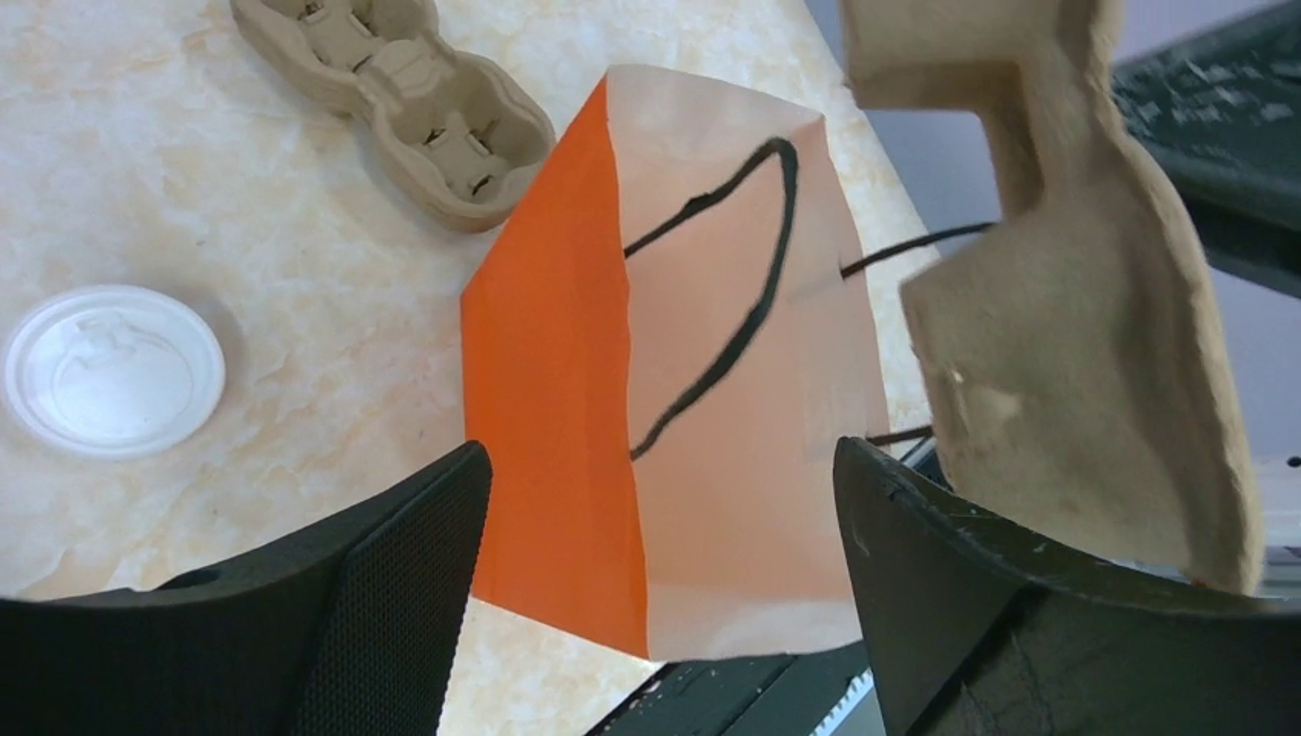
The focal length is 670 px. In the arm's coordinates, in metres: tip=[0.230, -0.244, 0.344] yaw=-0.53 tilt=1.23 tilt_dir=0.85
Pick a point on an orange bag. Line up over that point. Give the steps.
Orange bag: at (576, 321)
Going straight down, the gripper lands at: (423, 537)
Gap right in the picture ≈ 0.015 m
Gap up in the picture ≈ 0.071 m
Picture right, in the arm's axes = (cos(yaw), sin(yaw)) = (cos(-0.53), sin(-0.53)) = (0.863, -0.506)
Picture up, in the arm's axes = (-sin(yaw), cos(yaw)) = (0.506, 0.863)
Move = gap right × picture right + gap up × picture up = 0.015 × (0.863, -0.506) + 0.071 × (0.506, 0.863) = (0.049, 0.054) m
New position = tip + move = (0.230, -0.244) + (0.049, 0.054) = (0.279, -0.190) m
Distance to move = √(0.049² + 0.054²) = 0.073 m
Lined up to begin with (within 0.02 m)? 0.073 ≥ 0.02, so no
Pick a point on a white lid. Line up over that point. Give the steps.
White lid: at (115, 364)
Going straight down, the gripper lands at: (423, 537)
Gap right in the picture ≈ -0.174 m
Gap up in the picture ≈ 0.083 m
Picture right, in the arm's axes = (cos(yaw), sin(yaw)) = (cos(-0.53), sin(-0.53)) = (0.863, -0.506)
Picture up, in the arm's axes = (-sin(yaw), cos(yaw)) = (0.506, 0.863)
Move = gap right × picture right + gap up × picture up = -0.174 × (0.863, -0.506) + 0.083 × (0.506, 0.863) = (-0.108, 0.160) m
New position = tip + move = (0.230, -0.244) + (-0.108, 0.160) = (0.122, -0.084) m
Distance to move = √((-0.108)² + 0.160²) = 0.193 m
Lined up to begin with (within 0.02 m)? 0.193 ≥ 0.02, so no
